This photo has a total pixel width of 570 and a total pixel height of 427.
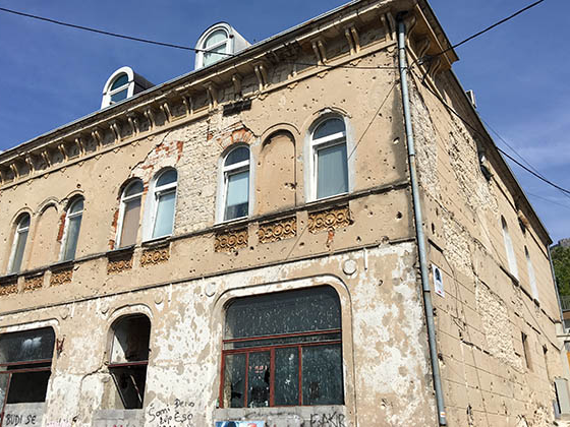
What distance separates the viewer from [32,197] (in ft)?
47.6

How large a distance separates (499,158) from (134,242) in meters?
10.2

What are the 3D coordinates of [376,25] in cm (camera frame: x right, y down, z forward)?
(173, -356, 969)

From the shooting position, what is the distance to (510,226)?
1487 cm

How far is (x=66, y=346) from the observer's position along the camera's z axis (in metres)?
11.5

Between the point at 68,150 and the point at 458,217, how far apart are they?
10329 mm

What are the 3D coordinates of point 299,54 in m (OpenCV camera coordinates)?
(0.30, -3.27, 10.51)

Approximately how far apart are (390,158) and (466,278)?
9.37ft

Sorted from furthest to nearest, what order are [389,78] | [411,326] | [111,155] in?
[111,155] → [389,78] → [411,326]

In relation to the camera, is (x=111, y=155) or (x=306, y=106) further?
(x=111, y=155)

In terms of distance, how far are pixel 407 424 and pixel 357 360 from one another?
113 centimetres

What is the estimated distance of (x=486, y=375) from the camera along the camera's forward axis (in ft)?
30.0

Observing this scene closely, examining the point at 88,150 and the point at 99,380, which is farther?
the point at 88,150

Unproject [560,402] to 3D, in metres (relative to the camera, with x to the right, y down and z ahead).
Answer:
(8.04, 5.51, 14.91)

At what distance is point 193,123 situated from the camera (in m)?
11.8

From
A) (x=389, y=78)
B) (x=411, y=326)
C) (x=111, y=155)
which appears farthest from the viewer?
(x=111, y=155)

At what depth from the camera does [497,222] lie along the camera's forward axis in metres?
13.3

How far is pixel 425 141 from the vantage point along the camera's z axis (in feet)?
30.8

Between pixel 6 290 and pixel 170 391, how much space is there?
6.74m

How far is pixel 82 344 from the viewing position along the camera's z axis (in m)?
11.2

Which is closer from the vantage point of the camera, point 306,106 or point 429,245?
point 429,245

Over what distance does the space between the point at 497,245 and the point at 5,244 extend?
43.3ft

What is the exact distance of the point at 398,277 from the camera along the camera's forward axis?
25.9 feet
